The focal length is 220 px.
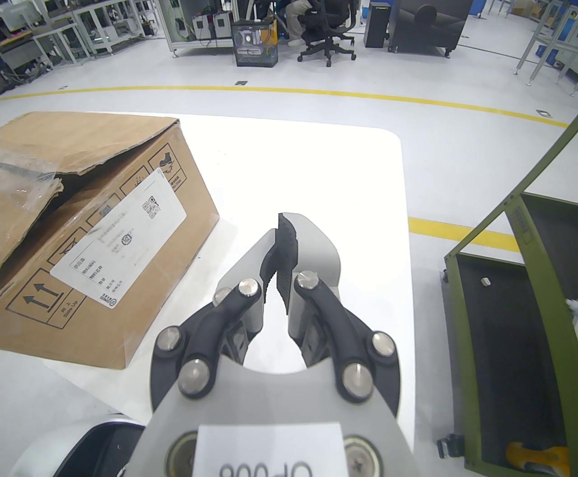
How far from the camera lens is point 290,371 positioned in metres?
0.227

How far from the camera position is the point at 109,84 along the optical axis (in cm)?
255.8

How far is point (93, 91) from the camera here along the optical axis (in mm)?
2491

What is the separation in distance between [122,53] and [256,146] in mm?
4974

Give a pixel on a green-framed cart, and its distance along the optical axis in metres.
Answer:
(505,338), 0.623 metres

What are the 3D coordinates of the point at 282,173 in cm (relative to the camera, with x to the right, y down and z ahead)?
(0.3, -10.9, 41.3)

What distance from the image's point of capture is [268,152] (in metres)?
0.456

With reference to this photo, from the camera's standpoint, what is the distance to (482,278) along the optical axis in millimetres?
747

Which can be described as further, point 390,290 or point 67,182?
point 390,290

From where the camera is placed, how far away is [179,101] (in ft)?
6.793

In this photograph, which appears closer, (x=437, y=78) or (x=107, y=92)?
(x=437, y=78)

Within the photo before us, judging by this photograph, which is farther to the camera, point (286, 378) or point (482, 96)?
point (482, 96)

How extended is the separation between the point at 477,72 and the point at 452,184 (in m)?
2.185

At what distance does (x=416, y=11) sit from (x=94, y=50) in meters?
5.127

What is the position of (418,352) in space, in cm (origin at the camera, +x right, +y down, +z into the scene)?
(49.3, 43.4, 73.9)

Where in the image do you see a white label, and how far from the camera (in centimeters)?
[120,241], 19.7 centimeters

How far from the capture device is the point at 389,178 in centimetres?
38.3

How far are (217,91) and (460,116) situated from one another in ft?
7.264

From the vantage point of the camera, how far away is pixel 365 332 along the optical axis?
7.3cm
